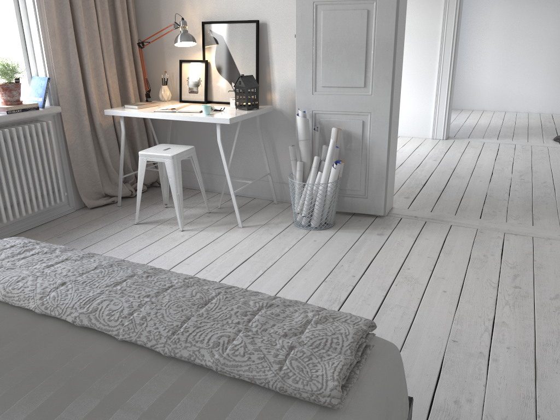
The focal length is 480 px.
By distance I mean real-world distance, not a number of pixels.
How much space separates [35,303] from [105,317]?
0.80 ft

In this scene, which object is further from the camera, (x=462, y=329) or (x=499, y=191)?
(x=499, y=191)

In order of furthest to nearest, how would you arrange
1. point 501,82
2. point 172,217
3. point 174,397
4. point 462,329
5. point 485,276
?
point 501,82, point 172,217, point 485,276, point 462,329, point 174,397

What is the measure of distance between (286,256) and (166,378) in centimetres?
191

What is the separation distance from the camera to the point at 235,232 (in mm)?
3369

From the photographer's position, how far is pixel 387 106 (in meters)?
3.31

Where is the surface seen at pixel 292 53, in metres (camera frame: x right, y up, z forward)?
(0.09, 1.13, 3.55)

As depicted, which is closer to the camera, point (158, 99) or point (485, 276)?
point (485, 276)

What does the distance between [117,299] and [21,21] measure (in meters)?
2.86

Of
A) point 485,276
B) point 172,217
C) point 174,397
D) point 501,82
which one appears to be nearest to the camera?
point 174,397

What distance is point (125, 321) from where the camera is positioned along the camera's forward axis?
124 centimetres

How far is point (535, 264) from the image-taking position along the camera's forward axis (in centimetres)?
284

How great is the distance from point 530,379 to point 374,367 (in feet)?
3.55

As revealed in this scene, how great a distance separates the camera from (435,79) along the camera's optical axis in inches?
237

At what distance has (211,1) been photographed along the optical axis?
3.70m

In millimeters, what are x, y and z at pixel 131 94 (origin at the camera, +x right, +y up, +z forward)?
(-1214, 932, 3965)

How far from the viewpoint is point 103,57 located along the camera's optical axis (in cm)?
373

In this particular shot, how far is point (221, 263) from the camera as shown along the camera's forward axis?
290 centimetres

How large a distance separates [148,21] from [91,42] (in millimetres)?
578

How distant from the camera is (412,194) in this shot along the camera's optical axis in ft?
13.5

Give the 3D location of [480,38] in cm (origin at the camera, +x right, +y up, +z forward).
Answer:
(335, 285, 811)

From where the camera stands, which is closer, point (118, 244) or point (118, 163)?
point (118, 244)

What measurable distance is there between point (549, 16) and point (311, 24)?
20.2 feet
